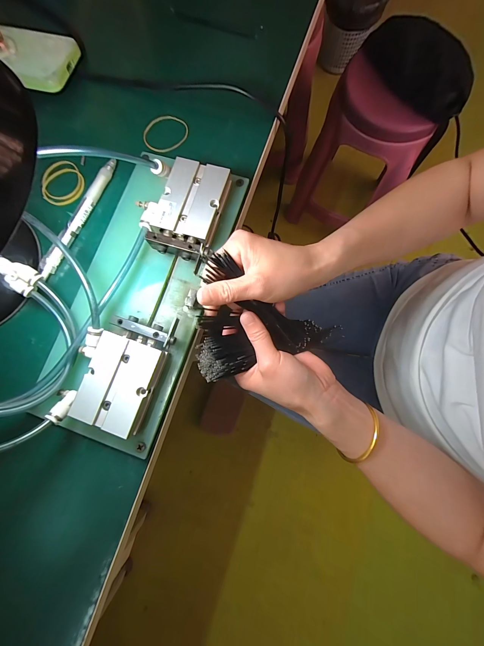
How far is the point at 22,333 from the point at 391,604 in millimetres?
1369

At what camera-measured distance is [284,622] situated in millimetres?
863

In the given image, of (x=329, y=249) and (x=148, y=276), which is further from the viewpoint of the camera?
(x=148, y=276)

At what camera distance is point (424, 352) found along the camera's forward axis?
1.052 ft

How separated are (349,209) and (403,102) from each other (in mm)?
594

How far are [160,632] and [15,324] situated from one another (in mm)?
1232

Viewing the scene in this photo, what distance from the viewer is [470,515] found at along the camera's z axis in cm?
22.5

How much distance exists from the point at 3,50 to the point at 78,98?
0.074m

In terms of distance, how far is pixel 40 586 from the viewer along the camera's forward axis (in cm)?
34.7

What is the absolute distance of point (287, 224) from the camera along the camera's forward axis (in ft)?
3.536

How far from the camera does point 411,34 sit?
58.0cm

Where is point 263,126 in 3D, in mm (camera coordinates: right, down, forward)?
(24, -213, 280)

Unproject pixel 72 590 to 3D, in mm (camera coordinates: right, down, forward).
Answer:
(-233, 366, 354)

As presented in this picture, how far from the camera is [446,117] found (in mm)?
594

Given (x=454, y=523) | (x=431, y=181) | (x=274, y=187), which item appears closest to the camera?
(x=454, y=523)

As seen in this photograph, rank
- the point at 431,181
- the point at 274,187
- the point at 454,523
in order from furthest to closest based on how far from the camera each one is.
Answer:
the point at 274,187
the point at 431,181
the point at 454,523

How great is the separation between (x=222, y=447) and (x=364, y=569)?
699 millimetres

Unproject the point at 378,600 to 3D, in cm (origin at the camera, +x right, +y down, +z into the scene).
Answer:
(47.4, 96.4, 89.8)

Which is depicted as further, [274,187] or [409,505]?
[274,187]

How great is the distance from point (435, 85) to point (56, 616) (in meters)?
1.142

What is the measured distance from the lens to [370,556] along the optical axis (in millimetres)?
983

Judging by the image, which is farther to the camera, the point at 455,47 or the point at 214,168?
the point at 455,47

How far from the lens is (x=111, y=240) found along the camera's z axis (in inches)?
10.34
